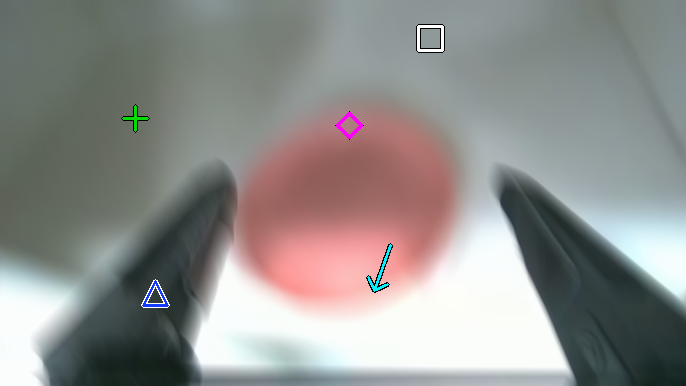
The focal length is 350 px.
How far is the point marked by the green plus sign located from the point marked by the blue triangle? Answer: Estimated: 48.3 centimetres.
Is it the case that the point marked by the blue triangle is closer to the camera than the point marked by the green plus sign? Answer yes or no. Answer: yes
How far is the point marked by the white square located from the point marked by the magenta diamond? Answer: They're about 14.4 centimetres apart.
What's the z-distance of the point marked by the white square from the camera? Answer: The camera is 38.3 centimetres from the point marked by the white square.
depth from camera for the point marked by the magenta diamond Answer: About 34.3 centimetres from the camera.
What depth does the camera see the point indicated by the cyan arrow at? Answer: Maybe 24.8 centimetres.
